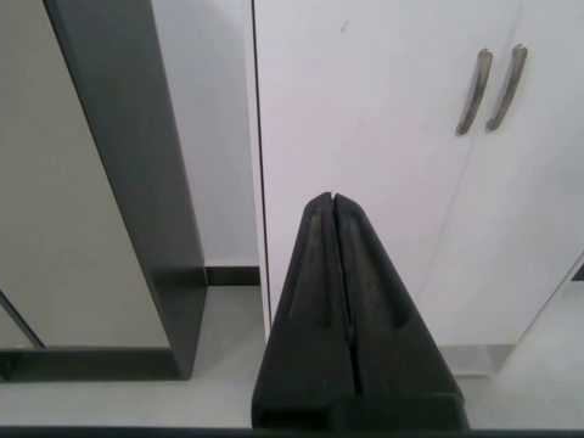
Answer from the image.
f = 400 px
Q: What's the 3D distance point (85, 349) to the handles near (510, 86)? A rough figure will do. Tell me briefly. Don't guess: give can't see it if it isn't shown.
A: Straight-line distance, point (85, 349) to the handles near (510, 86): 0.82m.
